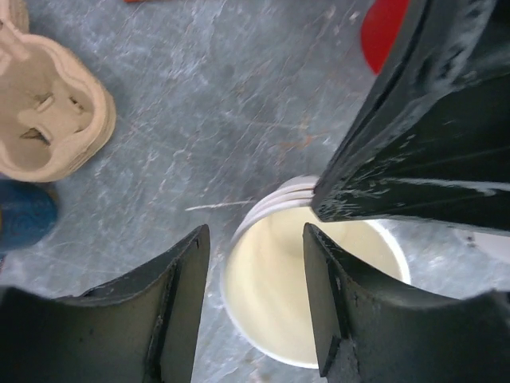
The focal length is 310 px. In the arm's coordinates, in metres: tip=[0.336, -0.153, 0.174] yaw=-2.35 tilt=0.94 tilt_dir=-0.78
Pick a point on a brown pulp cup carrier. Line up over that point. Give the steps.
Brown pulp cup carrier: at (57, 112)
Where the gripper would land: (256, 231)
Gap right in the image ≈ -0.186 m
Gap up in the image ≈ 0.103 m
Image right, in the arm's axes = (cos(yaw), sin(yaw)) = (cos(-2.35), sin(-2.35)) = (-0.703, -0.711)
Image up, in the arm's axes = (-sin(yaw), cos(yaw)) = (0.711, -0.703)
Move = gap right · image right + gap up · image up = -0.186 · (-0.703, -0.711) + 0.103 · (0.711, -0.703) = (0.204, 0.060) m
Target = tip + move = (0.336, -0.153) + (0.204, 0.060) = (0.540, -0.093) m
Distance to move = √(0.204² + 0.060²) = 0.213 m
Lined up before the move (within 0.02 m)? 0.213 ≥ 0.02, so no
